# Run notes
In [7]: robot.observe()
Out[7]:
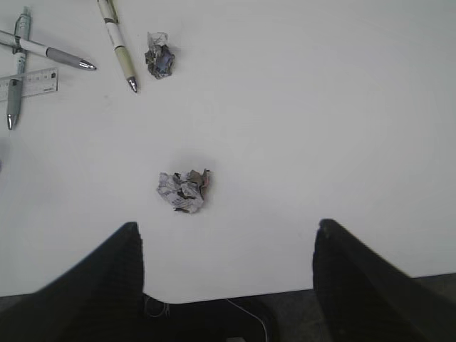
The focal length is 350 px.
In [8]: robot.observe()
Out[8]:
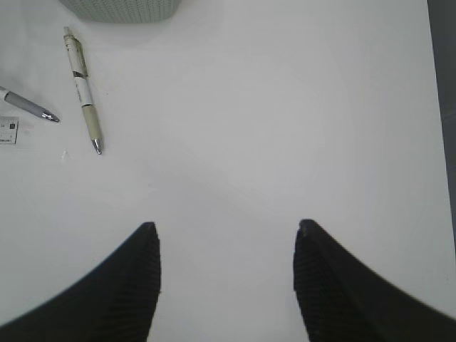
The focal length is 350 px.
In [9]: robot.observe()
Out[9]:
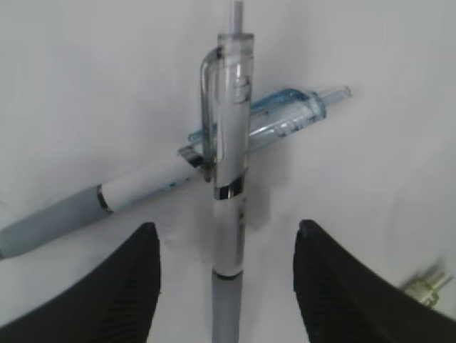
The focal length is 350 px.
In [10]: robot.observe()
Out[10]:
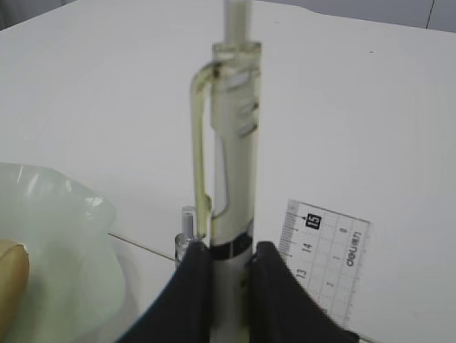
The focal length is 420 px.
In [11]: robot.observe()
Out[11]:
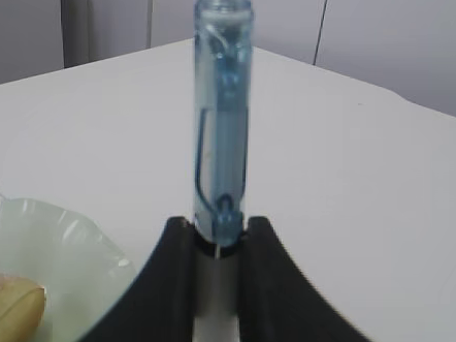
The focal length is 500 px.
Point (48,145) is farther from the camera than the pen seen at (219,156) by 19 inches.
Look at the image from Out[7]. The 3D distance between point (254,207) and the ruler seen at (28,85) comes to 11 inches.
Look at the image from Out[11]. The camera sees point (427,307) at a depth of 16 inches.
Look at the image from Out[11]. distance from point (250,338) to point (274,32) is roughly 38 inches
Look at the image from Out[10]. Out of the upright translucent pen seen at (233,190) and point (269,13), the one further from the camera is point (269,13).
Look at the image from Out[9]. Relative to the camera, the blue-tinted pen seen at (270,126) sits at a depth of 5 inches.
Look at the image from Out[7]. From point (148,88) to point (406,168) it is 11 inches.
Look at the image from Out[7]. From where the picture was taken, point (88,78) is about 15 inches away.
